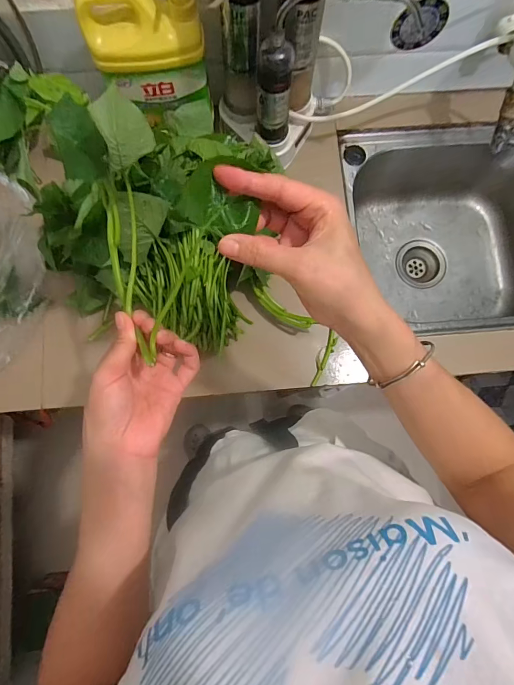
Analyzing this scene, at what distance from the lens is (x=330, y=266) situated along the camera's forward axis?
0.255 meters

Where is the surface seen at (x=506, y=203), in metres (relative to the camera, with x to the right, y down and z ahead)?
(0.512, -0.285, 0.767)

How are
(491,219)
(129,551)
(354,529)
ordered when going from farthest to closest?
1. (491,219)
2. (129,551)
3. (354,529)

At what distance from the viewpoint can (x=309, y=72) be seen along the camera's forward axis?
52.8 centimetres

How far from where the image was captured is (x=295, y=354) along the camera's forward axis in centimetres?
96.2

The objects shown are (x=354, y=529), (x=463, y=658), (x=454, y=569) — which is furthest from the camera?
(x=354, y=529)

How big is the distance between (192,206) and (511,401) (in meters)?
1.598

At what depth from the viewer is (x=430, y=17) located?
0.524 meters

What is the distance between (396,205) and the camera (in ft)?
2.719

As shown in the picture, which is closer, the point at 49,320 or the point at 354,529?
the point at 354,529

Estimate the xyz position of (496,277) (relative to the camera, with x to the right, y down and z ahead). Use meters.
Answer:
(0.516, -0.140, 0.803)

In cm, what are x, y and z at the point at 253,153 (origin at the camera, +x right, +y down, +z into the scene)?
(-0.4, -26.5, 52.2)

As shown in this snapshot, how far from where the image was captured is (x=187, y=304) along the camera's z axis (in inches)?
19.89

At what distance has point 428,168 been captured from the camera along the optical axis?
795mm

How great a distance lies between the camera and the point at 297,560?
0.215 meters

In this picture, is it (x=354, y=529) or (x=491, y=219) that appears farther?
(x=491, y=219)

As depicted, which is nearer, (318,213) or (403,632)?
(403,632)

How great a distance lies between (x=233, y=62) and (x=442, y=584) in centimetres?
60.2

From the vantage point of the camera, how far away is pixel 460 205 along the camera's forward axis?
2.700 ft

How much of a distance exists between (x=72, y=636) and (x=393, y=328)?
1.164ft

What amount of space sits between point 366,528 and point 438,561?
41 mm

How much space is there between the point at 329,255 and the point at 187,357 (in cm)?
15.7

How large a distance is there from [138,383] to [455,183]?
811mm
